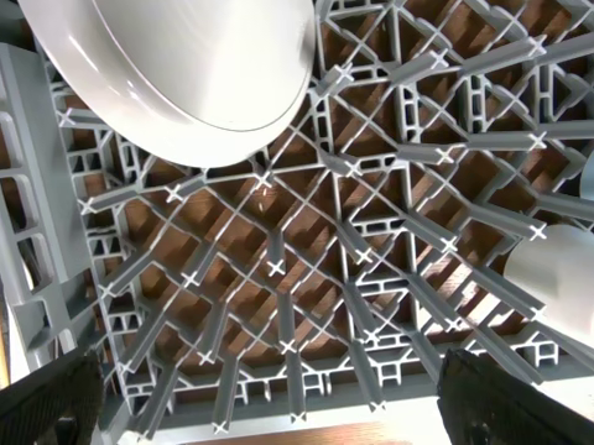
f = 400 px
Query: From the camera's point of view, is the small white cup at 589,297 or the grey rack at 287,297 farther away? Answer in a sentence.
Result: In terms of distance to the camera, between the grey rack at 287,297 and the small white cup at 589,297 the larger belongs to the grey rack.
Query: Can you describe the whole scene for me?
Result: A grey plastic dish rack with rows of upright prongs sits on a brown wooden surface, seen from above. A large white dish rests at the top left and a smaller white rounded item is at the right. Dark gripper fingers show at the two bottom corners.
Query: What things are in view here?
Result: A grey dish rack, a large white dish, a smaller white rounded item, a brown wooden surface and two dark gripper fingers are in view.
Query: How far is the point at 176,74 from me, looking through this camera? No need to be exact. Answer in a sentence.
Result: The camera depth at the point at 176,74 is 0.17 m.
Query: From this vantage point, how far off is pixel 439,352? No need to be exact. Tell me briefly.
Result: Looking through the camera, pixel 439,352 is about 0.35 m away.
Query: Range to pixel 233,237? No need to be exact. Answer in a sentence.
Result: The distance from the camera to pixel 233,237 comes out to 0.34 m.
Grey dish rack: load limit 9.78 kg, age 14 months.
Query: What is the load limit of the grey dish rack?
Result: The grey dish rack has a load limit of 9.78 kg.
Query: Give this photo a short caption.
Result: White dishware in a grey dish rack
